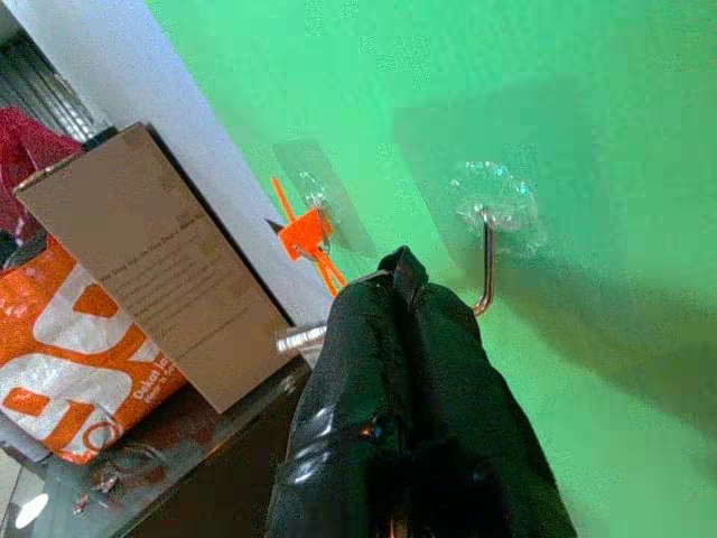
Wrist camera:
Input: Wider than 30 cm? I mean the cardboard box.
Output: Nope
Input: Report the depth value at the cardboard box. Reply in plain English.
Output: The scene depth at the cardboard box is 54 cm.
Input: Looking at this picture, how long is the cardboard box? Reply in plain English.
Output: The estimate for the length of the cardboard box is 38 cm.
